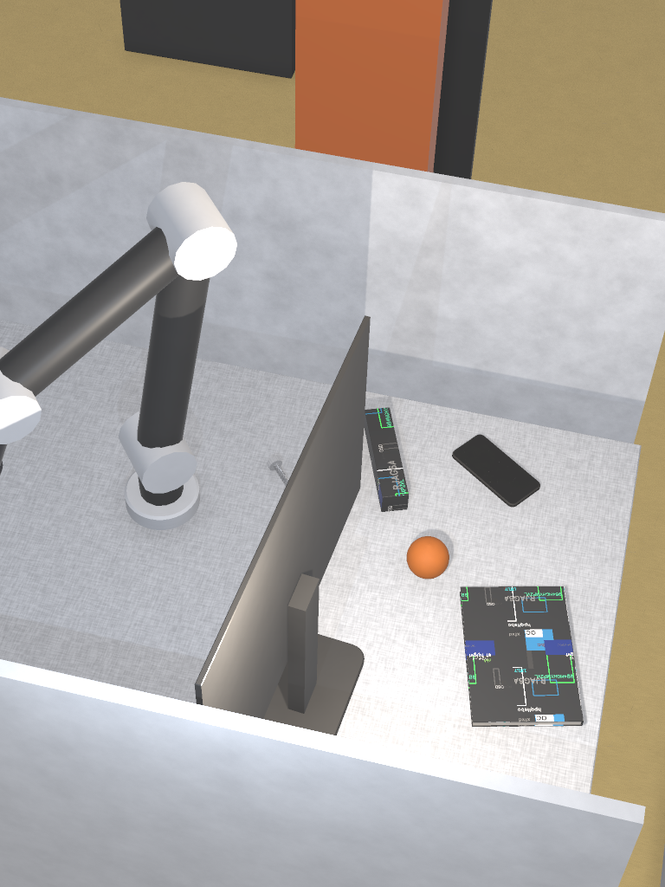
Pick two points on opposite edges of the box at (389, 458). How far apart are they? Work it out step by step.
Actual size: about 4.7 cm
Opposite edges: (372, 462), (400, 456)
Size in pixels = sqrt((400 - 372)^2 + (462 - 456)^2) = 29 px
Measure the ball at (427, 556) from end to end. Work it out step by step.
Actual size: about 6.5 cm
Opposite edges: (427, 536), (427, 579)
Size in pixels = 579 - 536 = 43 px
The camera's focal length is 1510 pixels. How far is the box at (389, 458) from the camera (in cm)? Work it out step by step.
Depth = focal length * actual size / size in pixels = 1510 * 4.7 / 29 = 244.7 cm
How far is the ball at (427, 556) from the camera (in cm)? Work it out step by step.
Depth = focal length * actual size / size in pixels = 1510 * 6.5 / 43 = 228.3 cm
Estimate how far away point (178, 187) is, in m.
2.037
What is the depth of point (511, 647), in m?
2.274
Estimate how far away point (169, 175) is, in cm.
270.8
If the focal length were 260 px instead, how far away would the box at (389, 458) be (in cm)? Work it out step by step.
Depth = focal length * actual size / size in pixels = 260 * 4.7 / 29 = 42.1 cm
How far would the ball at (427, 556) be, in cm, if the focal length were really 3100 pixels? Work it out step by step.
Depth = focal length * actual size / size in pixels = 3100 * 6.5 / 43 = 468.6 cm
